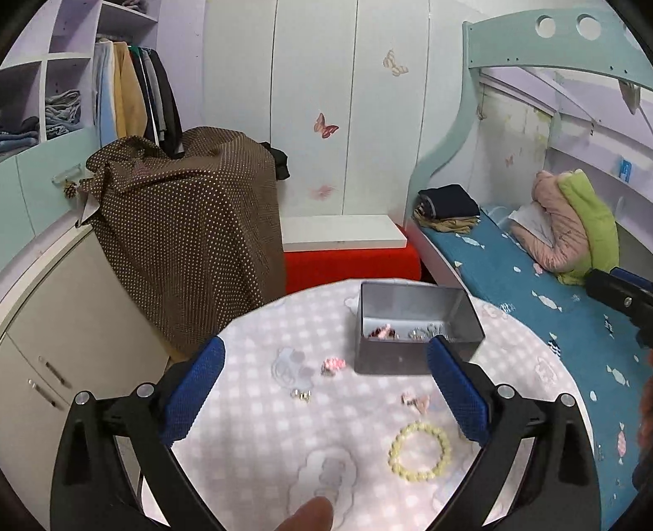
Input: For the surface at (409, 330) and the surface at (464, 178), which is farther from the camera?
[1] the surface at (409, 330)
[2] the surface at (464, 178)
Output: [2] the surface at (464, 178)
Input: What distance separates the surface at (541, 225) from the camera?
[1] 469 millimeters
[2] 996 millimeters
[3] 221 millimeters
Output: [2] 996 millimeters
Input: Estimate the camera's range to the surface at (465, 229).
[1] 1201 millimeters
[2] 2089 millimeters
[3] 3634 millimeters
Output: [1] 1201 millimeters
Input: how far away is the surface at (114, 184) from the camera in this shot
[1] 188 millimeters
[2] 307 millimeters
[3] 817 millimeters
[4] 500 millimeters
Output: [4] 500 millimeters
Input: What depth does the camera see the surface at (333, 82) at?
[1] 6262 millimeters
[2] 3423 millimeters
[3] 1872 millimeters
[4] 1023 millimeters
Output: [4] 1023 millimeters
Input: Guess how far the surface at (158, 243) is from the lens.
[1] 360 millimeters
[2] 128 millimeters
[3] 215 millimeters
[4] 603 millimeters
Output: [4] 603 millimeters
Input: how far is it the surface at (333, 82) to the surface at (409, 330)
[1] 2286 millimeters
[2] 630 millimeters
[3] 1200 millimeters
Output: [3] 1200 millimeters
